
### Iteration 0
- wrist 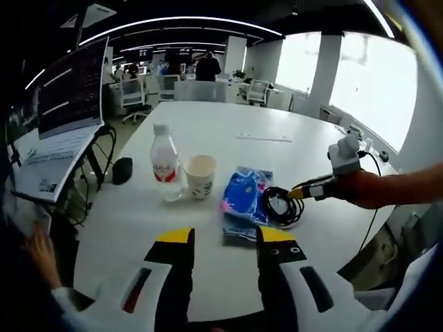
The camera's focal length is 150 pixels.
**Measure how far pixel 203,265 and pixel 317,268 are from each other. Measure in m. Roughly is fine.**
My estimate is 0.23 m.

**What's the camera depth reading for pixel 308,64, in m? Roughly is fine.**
Around 2.60 m.

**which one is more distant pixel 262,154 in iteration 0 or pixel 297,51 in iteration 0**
Pixel 297,51 in iteration 0 is the farther one.


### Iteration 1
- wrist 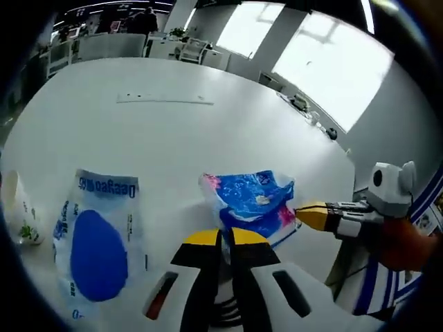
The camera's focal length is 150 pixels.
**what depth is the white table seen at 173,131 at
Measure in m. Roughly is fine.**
Around 0.28 m.

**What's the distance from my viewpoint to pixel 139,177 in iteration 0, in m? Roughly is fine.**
I'd say 0.34 m.

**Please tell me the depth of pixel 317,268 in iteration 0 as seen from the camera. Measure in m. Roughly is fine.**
0.20 m, roughly.

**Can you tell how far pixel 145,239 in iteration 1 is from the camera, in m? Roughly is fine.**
0.13 m from the camera.

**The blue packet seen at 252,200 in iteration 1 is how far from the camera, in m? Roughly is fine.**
Approximately 0.17 m.

